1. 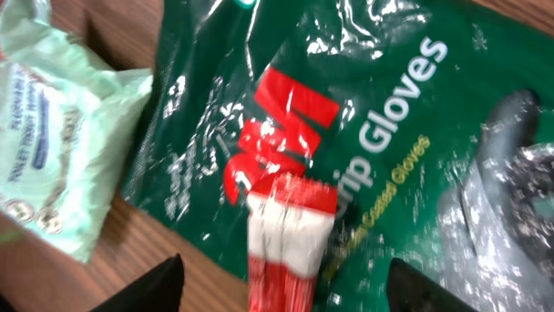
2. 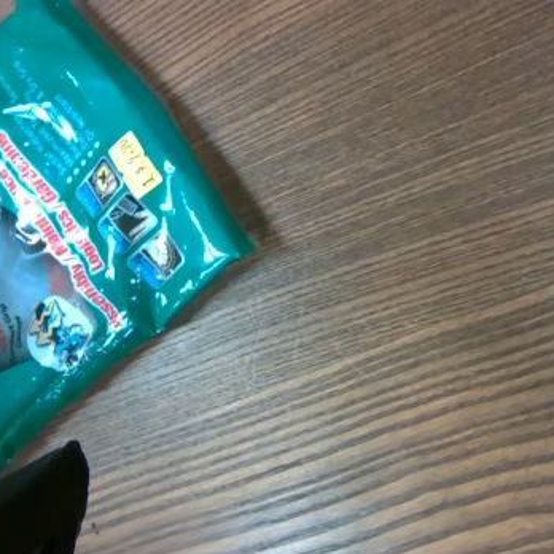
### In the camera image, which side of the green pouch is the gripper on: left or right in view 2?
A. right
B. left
A

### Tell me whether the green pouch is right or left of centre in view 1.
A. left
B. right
A

